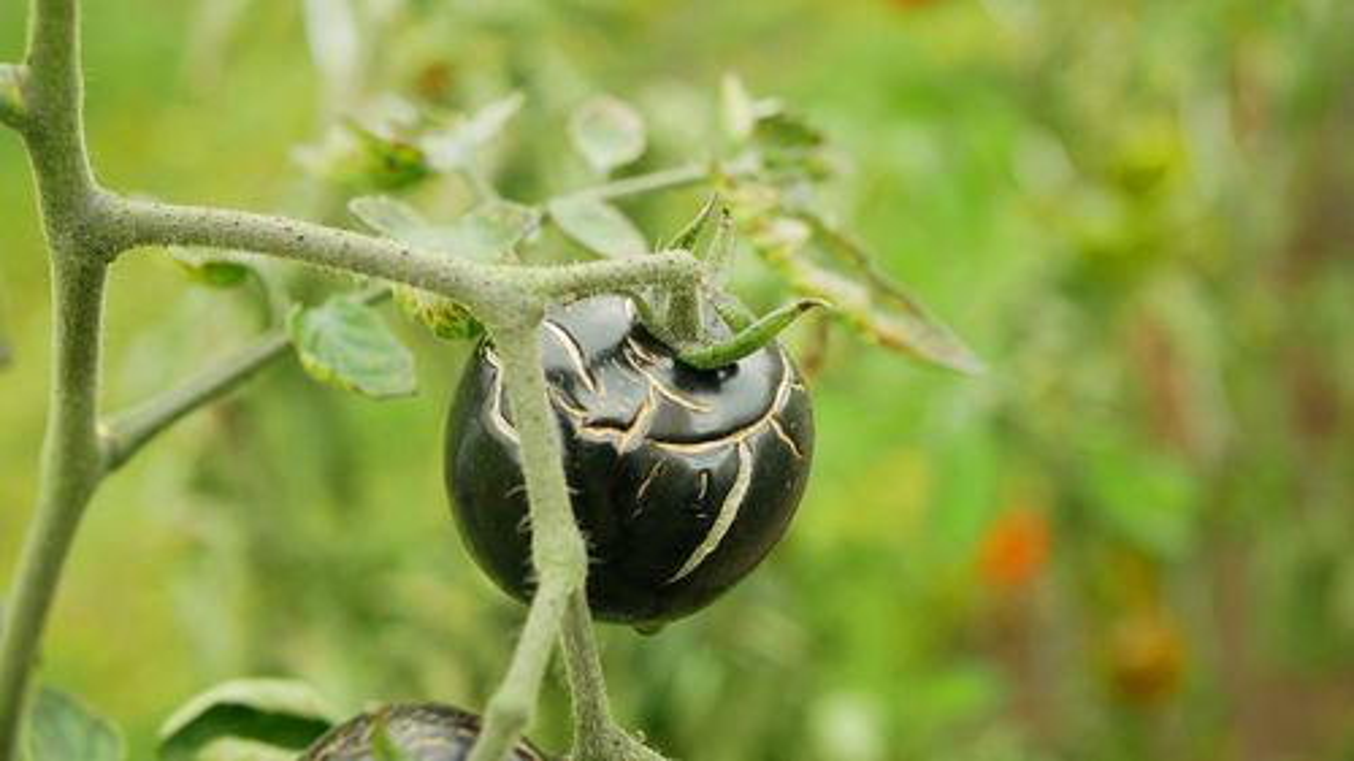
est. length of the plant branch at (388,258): 8.0 cm
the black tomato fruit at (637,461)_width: 5.3 cm
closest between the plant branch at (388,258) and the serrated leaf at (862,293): the plant branch
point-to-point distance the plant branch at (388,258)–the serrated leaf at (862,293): 11.8 cm
